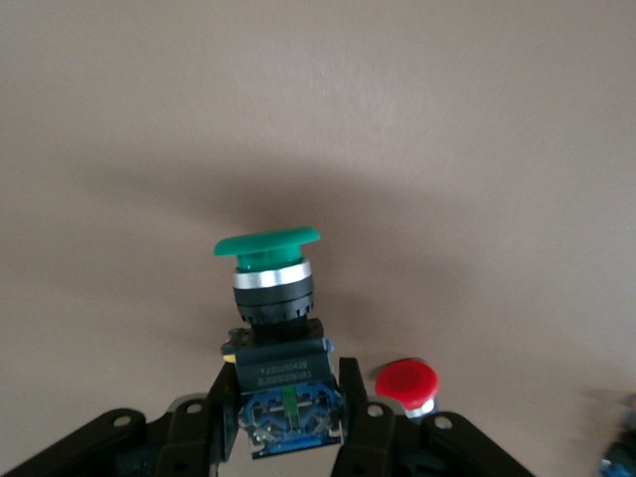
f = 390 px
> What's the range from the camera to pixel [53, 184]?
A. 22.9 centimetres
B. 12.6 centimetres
A
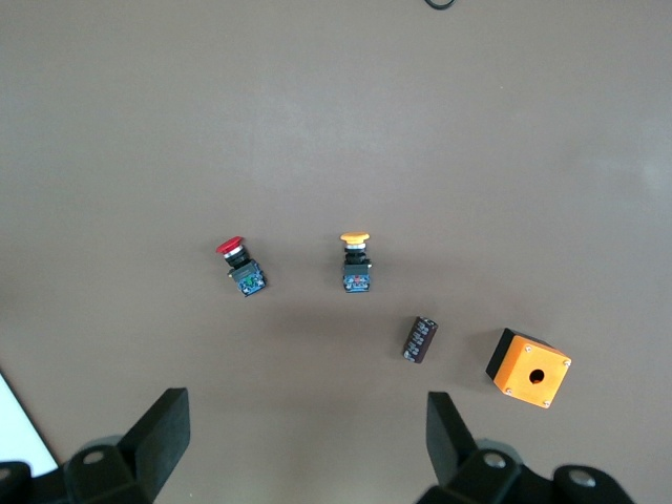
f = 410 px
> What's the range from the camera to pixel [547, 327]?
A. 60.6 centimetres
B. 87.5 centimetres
A
